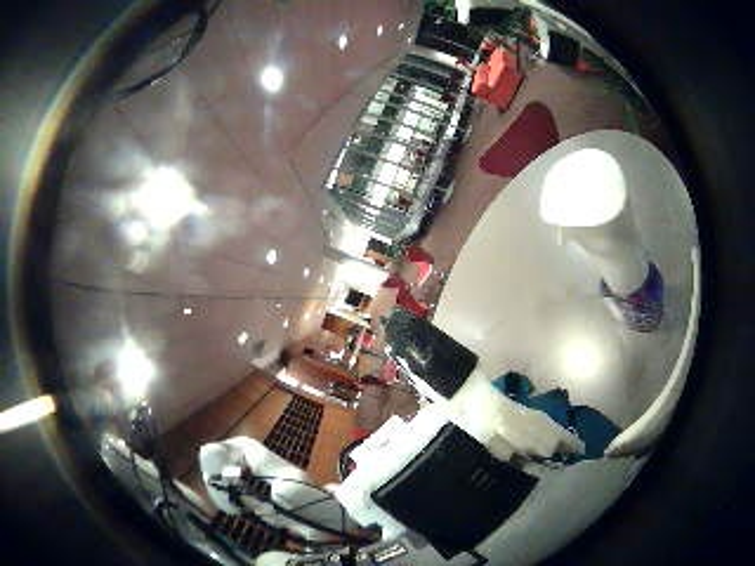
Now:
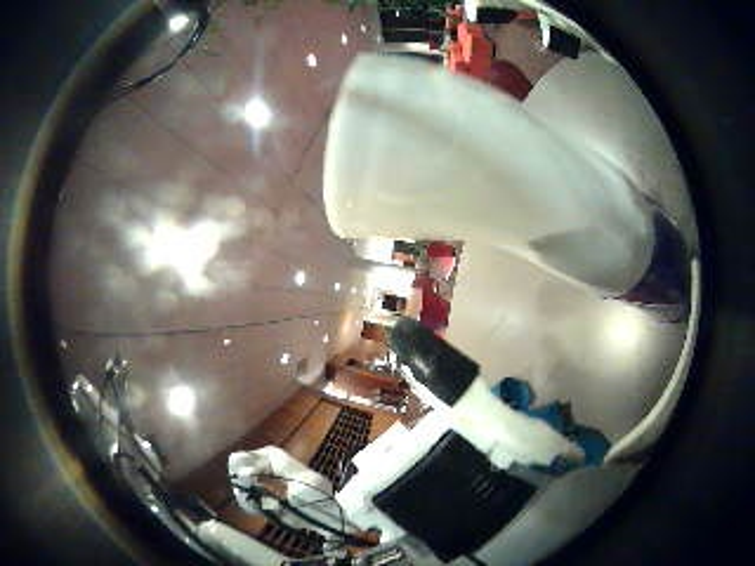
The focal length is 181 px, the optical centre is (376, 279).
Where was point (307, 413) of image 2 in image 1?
[258, 398]
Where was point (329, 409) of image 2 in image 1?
[280, 396]
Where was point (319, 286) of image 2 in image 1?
[289, 269]
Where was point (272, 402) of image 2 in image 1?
[224, 382]
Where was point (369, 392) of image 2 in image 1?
[322, 384]
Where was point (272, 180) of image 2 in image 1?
[267, 150]
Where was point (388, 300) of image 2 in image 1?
[352, 295]
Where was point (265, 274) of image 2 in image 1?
[237, 246]
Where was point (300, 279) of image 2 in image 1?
[272, 259]
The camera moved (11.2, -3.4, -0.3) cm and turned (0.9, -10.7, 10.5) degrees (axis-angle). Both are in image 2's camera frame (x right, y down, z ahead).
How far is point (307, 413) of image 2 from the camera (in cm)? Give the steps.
In image 1: (258, 398)
Lens distortion: too large to triangulate
Estimated depth ≈ 324.0 cm
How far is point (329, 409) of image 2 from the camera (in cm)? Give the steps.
In image 1: (280, 396)
Lens distortion: too large to triangulate
Estimated depth ≈ 365.3 cm
